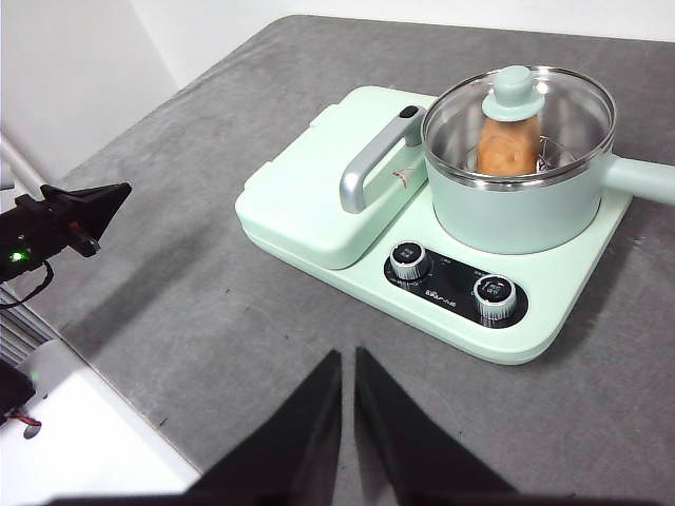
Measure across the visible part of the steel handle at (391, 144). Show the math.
True span: about 13.2 cm
Endpoints: (341, 204), (423, 108)
Apparent span = sqrt((423 - 341)^2 + (204 - 108)^2) = 126 px
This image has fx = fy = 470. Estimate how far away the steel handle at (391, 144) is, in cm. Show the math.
Depth = focal length * true span / apparent span = 470 * 13.2 / 126 = 49.2 cm
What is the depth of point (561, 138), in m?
0.431
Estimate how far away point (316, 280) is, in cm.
53.4
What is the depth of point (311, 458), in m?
0.078
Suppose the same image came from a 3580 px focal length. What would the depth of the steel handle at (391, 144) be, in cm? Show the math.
Depth = focal length * true span / apparent span = 3580 * 13.2 / 126 = 375.0 cm
